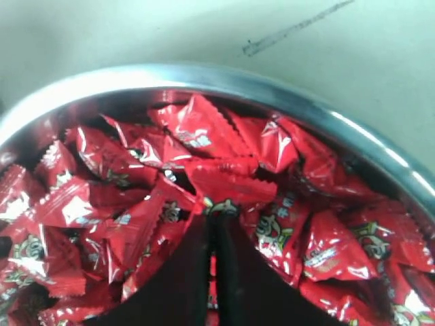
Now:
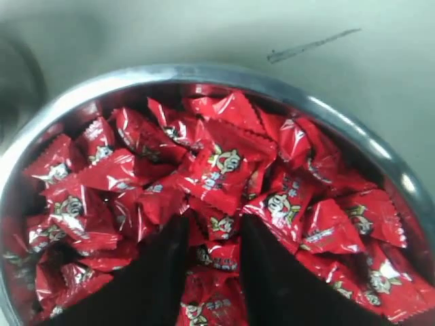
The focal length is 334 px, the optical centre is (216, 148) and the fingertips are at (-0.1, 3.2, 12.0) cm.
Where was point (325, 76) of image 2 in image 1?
[315, 64]
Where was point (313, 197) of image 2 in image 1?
[309, 216]
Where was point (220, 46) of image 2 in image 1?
[187, 42]
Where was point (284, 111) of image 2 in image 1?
[261, 113]
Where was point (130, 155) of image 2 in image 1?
[83, 184]
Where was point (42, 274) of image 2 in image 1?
[15, 324]
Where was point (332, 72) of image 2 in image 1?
[324, 58]
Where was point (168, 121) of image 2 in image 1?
[129, 141]
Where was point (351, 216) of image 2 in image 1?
[361, 236]
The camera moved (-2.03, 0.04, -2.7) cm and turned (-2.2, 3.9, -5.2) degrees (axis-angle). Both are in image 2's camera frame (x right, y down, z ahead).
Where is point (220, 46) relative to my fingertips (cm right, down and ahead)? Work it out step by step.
Same point in image 1: (187, 42)
Lens distortion: small
With the camera's turn undone = (187, 42) rotated by (2.2, -3.9, 5.2) degrees = (174, 24)
Disparity in x = 174 - 220 = -46 px
Pixels from centre = 174 - 216 = -42 px
Depth = (focal length * move right - pixels from centre * move ahead) / disparity = (334 * (-2.03) - (-42) * (-2.7)) / (-46) = (-678.02 - 113.4) / (-46) = -791.42 / (-46) = 17.2 cm
Right of the camera = (x - centre x) * depth / focal length = (220 - 216) * 17.2 / 334 = 0.2 cm
Down from the camera = (y - centre y) * depth / focal length = (46 - 148) * 17.2 / 334 = -5.3 cm
Offset = (right, down, depth) - fingertips = (0.2, -5.3, 17.2) - (-0.1, 3.2, 12.0) = (0.3, -8.5, 5.2) cm
Would the fingertips close on that exact spot? no
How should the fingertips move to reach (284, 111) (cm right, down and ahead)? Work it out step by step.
Same point in image 1: (261, 113)
Lens distortion: small
With the camera's turn undone = (261, 113) rotated by (2.2, -3.9, 5.2) degrees = (242, 103)
Disparity in x = 242 - 284 = -42 px
Pixels from centre = 242 - 216 = 26 px
Depth = (focal length * move right - pixels from centre * move ahead) / disparity = (334 * (-2.03) - 26 * (-2.7)) / (-42) = (-678.02 - (-70.2)) / (-42) = -607.82 / (-42) = 14.5 cm
Right of the camera = (x - centre x) * depth / focal length = (284 - 216) * 14.5 / 334 = 3.0 cm
Down from the camera = (y - centre y) * depth / focal length = (111 - 148) * 14.5 / 334 = -1.6 cm
Offset = (right, down, depth) - fingertips = (3.0, -1.6, 14.5) - (-0.1, 3.2, 12.0) = (3.1, -4.8, 2.5) cm
Would the fingertips close on that exact spot? no
